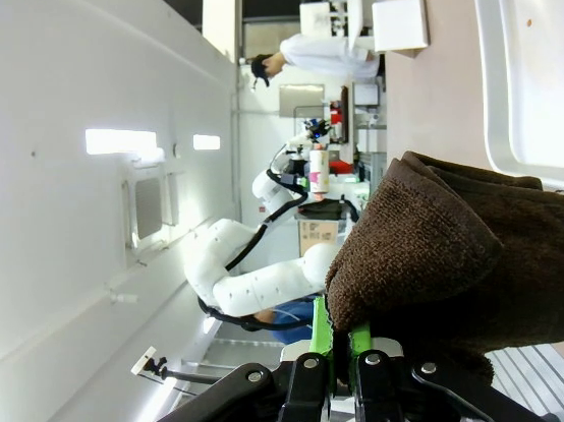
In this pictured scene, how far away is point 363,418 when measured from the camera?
7.9cm

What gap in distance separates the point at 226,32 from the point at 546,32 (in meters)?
6.048

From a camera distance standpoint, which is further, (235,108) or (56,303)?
(235,108)

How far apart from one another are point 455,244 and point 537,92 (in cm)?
28.4

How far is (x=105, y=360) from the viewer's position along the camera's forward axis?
234.9 cm

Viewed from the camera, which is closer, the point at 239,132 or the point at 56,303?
the point at 56,303

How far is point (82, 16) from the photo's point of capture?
6.726ft

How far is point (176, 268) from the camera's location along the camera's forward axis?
12.379 feet

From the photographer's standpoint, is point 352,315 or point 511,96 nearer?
point 352,315

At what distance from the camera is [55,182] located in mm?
1968

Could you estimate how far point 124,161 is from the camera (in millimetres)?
2788

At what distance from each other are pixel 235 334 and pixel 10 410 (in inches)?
140.05

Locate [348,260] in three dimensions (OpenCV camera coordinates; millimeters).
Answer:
(23, 17, 124)

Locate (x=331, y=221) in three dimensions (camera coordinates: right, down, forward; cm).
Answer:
(42.8, 8.8, 319.6)

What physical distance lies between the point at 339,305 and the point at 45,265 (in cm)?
225.7

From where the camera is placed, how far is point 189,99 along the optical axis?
13.591ft

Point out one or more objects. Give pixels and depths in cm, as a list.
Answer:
- tray [548, 69]: 25.7 cm

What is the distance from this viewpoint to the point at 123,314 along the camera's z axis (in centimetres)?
267.1
